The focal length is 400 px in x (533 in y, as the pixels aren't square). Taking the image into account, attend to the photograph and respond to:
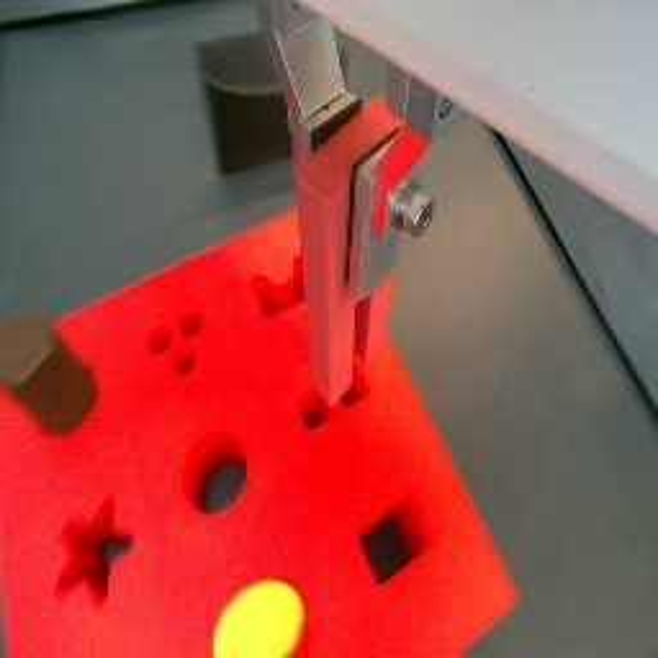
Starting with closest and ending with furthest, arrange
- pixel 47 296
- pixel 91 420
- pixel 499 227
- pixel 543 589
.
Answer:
pixel 91 420, pixel 543 589, pixel 47 296, pixel 499 227

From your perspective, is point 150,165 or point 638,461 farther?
point 150,165

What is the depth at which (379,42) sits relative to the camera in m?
0.08

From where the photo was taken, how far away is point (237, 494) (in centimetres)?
25.8

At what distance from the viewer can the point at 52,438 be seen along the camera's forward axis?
0.23 m

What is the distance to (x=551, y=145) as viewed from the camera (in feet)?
0.22

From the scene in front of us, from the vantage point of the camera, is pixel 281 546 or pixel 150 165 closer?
pixel 281 546

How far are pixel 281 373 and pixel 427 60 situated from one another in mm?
187

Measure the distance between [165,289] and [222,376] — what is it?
0.209ft

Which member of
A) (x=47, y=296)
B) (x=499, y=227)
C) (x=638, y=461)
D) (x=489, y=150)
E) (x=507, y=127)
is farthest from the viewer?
(x=489, y=150)

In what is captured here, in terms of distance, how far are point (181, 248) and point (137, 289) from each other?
0.276 ft

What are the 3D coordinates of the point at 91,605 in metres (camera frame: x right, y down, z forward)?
(-0.112, 0.100, 0.194)

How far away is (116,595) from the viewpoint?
197 millimetres

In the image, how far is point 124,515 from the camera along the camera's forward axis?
21.1cm

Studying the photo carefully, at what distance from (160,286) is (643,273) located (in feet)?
1.21

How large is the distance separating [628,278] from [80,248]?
1.492 ft

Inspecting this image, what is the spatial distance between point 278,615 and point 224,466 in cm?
12.3

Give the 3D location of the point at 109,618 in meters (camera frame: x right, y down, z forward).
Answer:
(-0.103, 0.104, 0.193)

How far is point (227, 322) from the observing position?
25.9 centimetres

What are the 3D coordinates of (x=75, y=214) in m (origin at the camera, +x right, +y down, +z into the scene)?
(-0.216, -0.077, 0.351)

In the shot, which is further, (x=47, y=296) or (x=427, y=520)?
(x=47, y=296)

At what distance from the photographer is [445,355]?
0.32 m

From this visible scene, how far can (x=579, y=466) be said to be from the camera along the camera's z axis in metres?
0.29
